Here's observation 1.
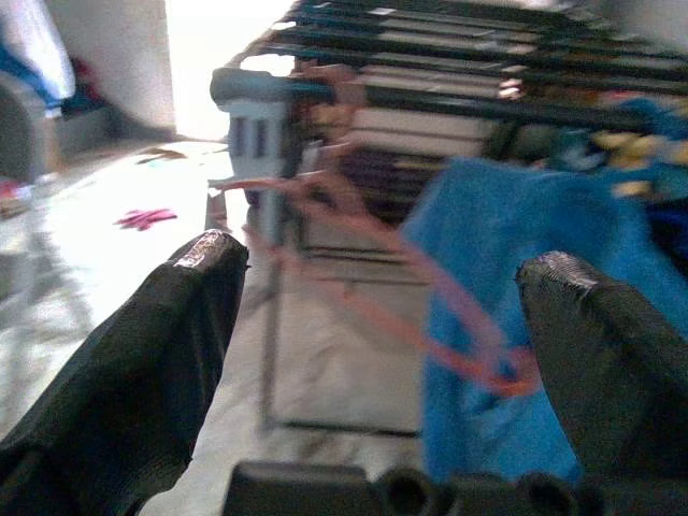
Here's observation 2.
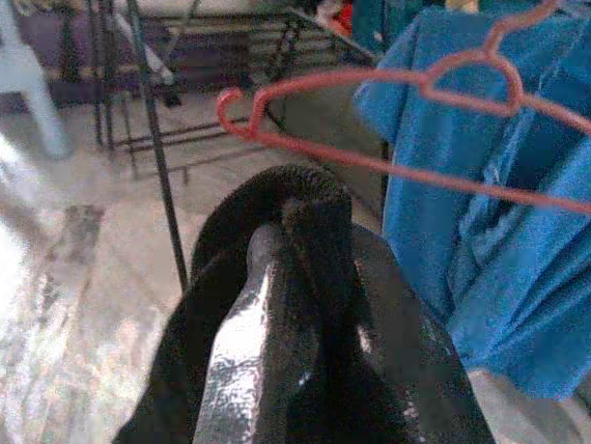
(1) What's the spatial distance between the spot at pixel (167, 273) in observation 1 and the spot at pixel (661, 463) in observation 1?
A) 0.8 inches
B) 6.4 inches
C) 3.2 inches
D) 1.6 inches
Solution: C
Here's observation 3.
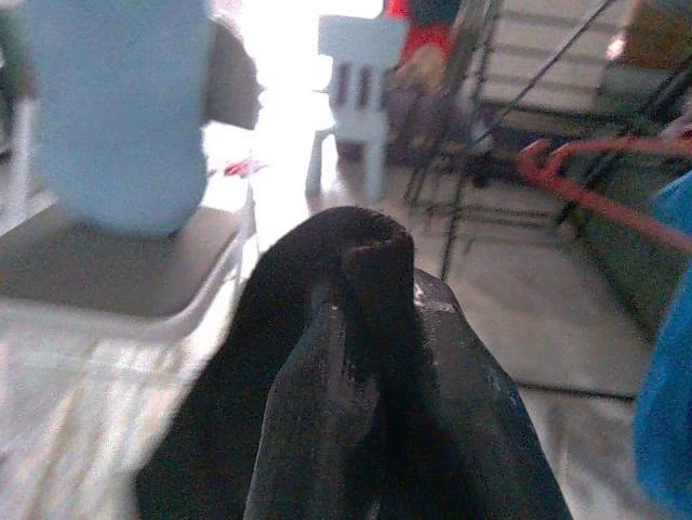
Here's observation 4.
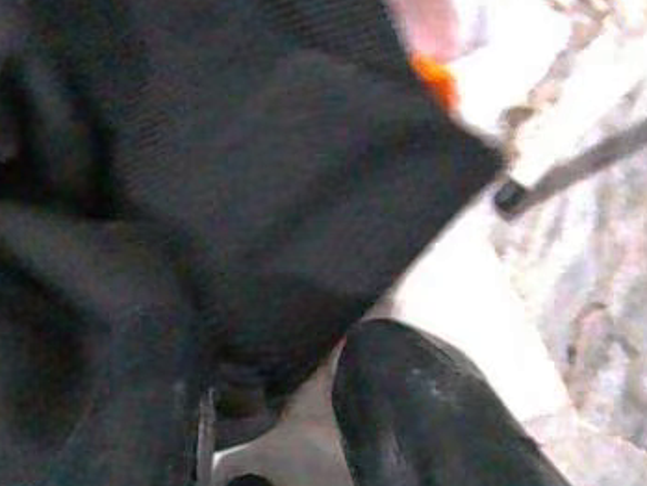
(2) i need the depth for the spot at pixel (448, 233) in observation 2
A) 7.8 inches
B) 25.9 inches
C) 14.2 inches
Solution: B
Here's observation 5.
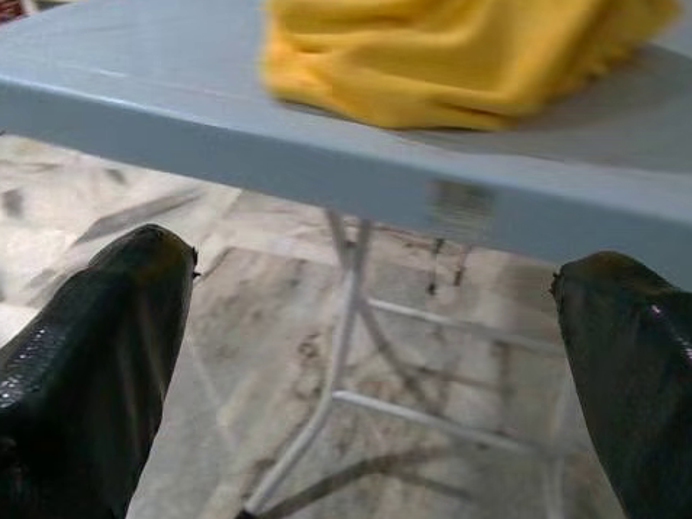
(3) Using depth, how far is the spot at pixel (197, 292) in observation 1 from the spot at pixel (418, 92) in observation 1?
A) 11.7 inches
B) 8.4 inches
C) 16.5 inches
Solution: A
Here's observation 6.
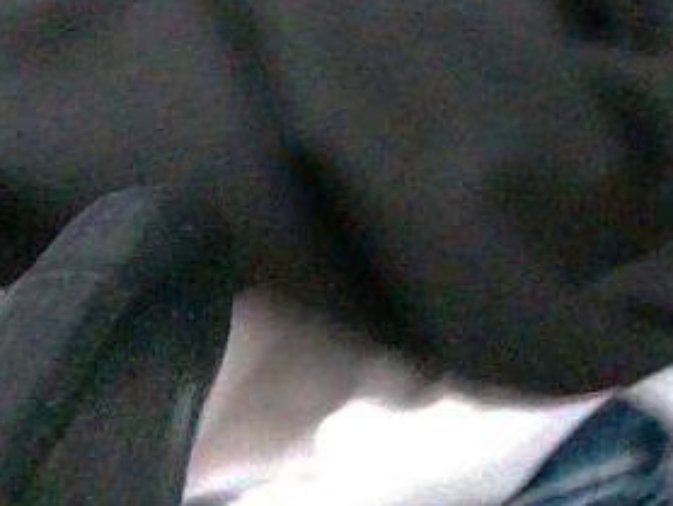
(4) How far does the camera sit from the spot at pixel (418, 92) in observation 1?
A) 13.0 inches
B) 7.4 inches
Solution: A
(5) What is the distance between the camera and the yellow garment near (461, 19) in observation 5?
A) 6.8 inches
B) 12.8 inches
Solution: B
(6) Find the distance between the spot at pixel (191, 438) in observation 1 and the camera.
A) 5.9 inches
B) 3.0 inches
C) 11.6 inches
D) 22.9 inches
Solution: B
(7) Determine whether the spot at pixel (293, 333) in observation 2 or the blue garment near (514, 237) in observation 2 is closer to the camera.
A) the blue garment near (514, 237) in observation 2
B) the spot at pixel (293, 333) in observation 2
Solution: B
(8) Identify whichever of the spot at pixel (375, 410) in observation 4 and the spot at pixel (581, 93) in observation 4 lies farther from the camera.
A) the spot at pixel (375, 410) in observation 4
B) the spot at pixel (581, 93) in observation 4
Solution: B
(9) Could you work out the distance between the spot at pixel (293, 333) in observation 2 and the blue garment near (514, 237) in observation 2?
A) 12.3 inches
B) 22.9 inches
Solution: B
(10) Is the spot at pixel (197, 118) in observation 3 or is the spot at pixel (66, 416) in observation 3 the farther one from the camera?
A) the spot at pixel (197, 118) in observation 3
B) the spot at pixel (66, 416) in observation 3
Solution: B
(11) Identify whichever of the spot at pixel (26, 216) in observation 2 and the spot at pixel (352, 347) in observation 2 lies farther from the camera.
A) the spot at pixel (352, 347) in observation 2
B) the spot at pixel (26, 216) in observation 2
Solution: B
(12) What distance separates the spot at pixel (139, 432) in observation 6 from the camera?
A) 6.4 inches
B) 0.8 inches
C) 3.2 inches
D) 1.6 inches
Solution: C
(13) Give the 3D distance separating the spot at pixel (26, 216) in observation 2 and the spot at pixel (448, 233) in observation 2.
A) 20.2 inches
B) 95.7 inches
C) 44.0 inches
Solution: C
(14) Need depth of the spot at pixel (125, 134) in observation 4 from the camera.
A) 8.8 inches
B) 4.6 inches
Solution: B
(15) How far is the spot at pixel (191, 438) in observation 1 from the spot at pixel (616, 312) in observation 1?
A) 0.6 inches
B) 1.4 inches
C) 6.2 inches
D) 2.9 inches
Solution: D
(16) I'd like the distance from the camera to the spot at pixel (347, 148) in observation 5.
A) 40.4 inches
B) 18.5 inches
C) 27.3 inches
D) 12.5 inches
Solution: D
